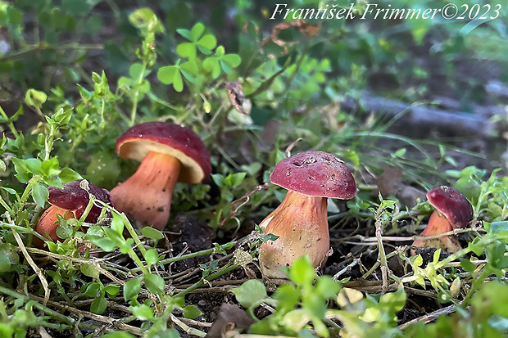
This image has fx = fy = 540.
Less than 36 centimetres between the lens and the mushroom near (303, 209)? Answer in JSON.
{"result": true}
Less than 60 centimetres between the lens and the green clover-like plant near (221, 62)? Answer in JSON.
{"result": true}
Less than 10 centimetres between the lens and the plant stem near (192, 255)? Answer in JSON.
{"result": false}
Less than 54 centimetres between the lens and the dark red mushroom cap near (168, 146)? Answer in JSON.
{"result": true}
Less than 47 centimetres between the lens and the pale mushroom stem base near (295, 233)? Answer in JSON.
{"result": true}
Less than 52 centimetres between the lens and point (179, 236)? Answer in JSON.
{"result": true}
